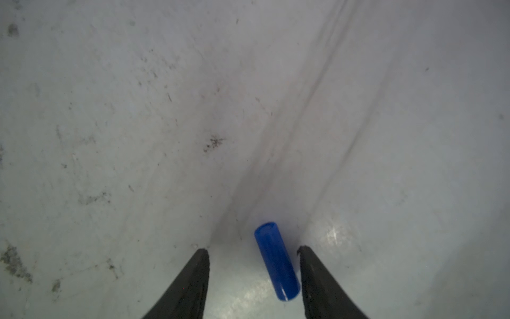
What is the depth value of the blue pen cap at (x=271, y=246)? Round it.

4 in

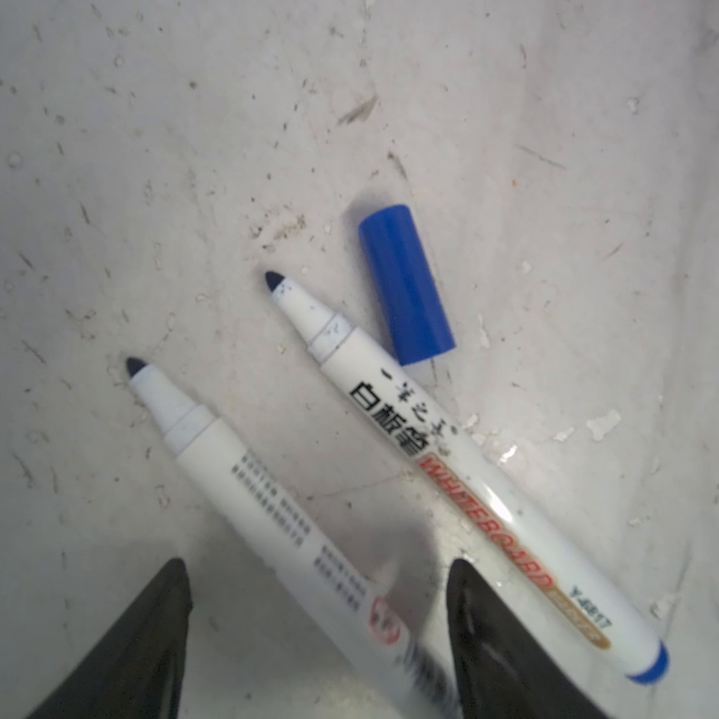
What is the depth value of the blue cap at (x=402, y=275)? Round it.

4 in

